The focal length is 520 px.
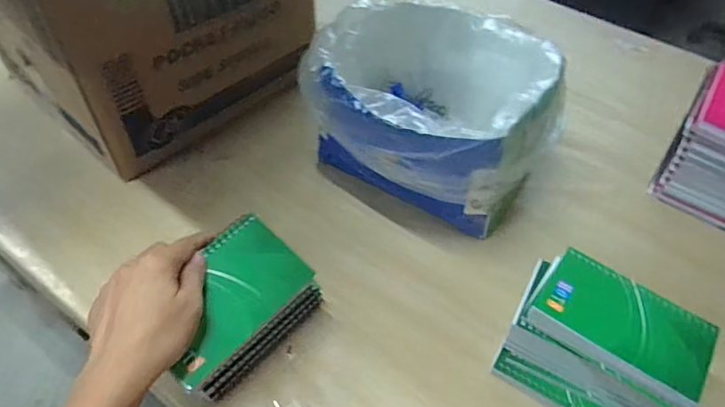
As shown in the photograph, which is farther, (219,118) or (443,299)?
(219,118)

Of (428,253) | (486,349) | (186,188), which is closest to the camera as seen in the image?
(486,349)

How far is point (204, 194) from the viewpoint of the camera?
1.948 ft

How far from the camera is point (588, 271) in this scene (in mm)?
443

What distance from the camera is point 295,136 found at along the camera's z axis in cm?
65.3

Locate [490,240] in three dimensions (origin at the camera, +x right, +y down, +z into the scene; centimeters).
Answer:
(13.6, 4.0, 55.1)

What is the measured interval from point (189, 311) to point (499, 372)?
266 millimetres

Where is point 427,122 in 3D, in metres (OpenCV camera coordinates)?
(0.058, -0.071, 0.455)

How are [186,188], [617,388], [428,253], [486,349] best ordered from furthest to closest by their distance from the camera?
[186,188] > [428,253] > [486,349] > [617,388]

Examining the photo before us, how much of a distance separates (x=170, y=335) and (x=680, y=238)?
0.558 m

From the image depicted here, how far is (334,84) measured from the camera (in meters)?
0.484

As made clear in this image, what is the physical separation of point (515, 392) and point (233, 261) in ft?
0.867

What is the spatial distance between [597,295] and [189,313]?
322mm

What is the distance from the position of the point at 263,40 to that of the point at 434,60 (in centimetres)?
20.9

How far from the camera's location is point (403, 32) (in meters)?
0.631

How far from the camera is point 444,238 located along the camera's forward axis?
0.554 metres

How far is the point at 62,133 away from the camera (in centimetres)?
65.6

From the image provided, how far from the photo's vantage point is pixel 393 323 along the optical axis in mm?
484

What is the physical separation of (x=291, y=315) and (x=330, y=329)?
0.042 meters

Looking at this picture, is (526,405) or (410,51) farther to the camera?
(410,51)

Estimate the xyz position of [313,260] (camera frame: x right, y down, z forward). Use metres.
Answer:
(-0.050, 0.058, 0.532)

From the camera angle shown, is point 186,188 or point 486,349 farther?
point 186,188

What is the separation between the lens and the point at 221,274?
42.4 cm
